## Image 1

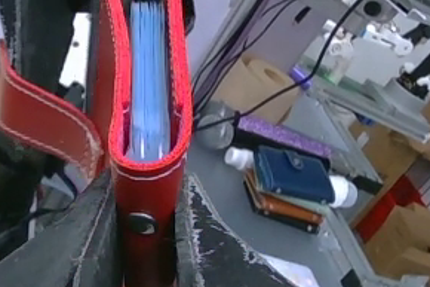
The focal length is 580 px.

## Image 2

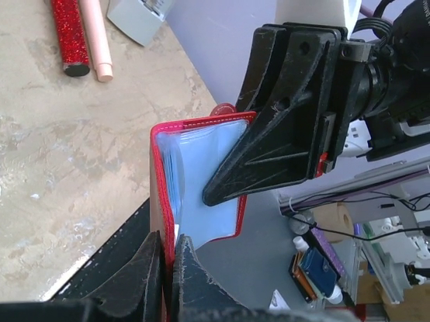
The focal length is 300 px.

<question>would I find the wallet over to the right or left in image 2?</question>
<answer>Right.</answer>
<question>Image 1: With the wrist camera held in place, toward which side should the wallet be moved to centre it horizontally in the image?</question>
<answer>Left.</answer>
